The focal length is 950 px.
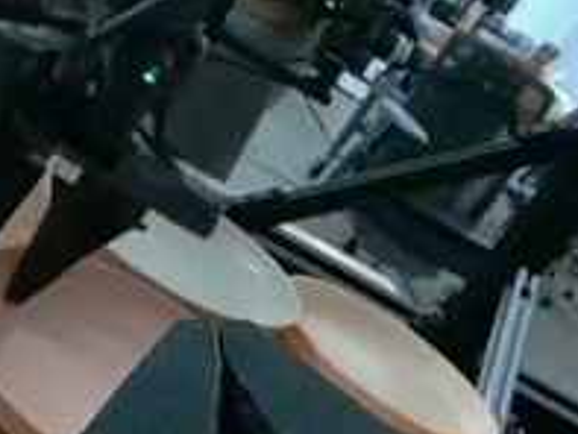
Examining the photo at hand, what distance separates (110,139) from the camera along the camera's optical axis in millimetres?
449

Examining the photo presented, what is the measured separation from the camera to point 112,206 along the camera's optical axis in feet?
1.535

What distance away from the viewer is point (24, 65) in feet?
1.376

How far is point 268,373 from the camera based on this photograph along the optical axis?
8.9 centimetres

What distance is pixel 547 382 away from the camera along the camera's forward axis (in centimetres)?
93.8

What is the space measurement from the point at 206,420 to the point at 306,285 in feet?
2.286

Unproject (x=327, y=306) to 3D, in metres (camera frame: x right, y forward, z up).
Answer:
(0.027, 0.777, -0.071)

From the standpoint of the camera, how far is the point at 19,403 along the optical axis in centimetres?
43.0

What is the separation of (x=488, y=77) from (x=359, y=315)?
301.3cm

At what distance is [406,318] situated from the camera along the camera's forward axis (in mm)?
863

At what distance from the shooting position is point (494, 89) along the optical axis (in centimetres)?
364.9

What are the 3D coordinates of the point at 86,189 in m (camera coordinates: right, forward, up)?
(-0.101, 0.462, 0.014)

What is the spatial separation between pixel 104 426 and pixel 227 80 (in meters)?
1.837

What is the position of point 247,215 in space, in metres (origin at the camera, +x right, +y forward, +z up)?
(-0.037, 0.789, 0.001)

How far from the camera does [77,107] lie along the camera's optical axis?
1.461 feet
